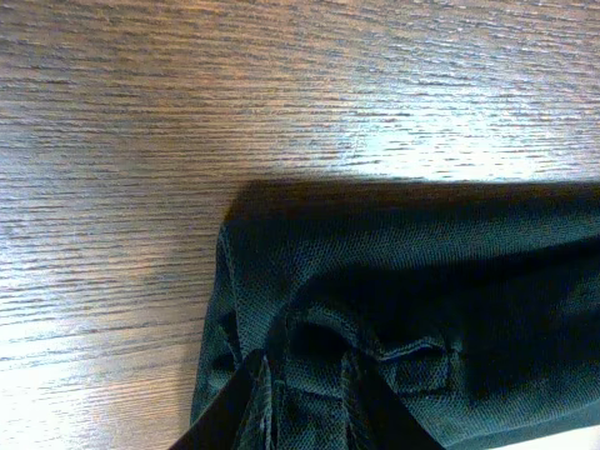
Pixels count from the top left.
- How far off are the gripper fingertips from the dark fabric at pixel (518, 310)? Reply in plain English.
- 8.0 cm in a straight line.
